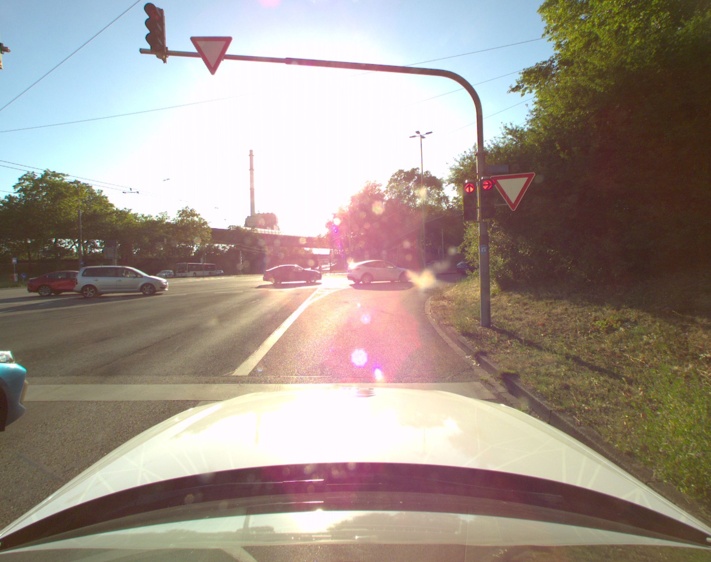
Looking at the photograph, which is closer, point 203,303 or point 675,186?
point 675,186

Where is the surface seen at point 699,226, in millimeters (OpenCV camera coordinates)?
(6430, -1022, 6449)

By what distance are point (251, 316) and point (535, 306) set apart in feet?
24.3

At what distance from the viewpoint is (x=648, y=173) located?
6.61m

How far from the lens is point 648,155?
652cm

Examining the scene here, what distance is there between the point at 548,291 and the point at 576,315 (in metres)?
2.42

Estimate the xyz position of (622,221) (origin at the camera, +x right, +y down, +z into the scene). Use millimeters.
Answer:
(5754, -1283, 7352)

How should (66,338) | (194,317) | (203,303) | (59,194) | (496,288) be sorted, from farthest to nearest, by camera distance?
(59,194) → (203,303) → (496,288) → (194,317) → (66,338)

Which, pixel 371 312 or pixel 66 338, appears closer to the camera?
pixel 66 338

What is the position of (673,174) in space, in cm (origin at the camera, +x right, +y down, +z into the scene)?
(641, -215, 687)

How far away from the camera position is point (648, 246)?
6.48m

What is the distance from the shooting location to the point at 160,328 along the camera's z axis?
820cm

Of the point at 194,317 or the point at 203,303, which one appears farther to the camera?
the point at 203,303

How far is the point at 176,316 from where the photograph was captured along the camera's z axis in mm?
9976

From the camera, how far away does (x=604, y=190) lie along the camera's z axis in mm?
6966

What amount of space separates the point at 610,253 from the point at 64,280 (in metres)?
25.4

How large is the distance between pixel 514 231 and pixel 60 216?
72.3 metres

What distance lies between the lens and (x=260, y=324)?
332 inches

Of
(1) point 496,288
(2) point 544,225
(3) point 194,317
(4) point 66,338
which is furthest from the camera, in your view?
(1) point 496,288

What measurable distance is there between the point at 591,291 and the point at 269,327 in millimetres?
7279

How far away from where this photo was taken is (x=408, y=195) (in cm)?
7370

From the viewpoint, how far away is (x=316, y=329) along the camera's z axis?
7.68 metres

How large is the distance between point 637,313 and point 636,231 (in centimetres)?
185
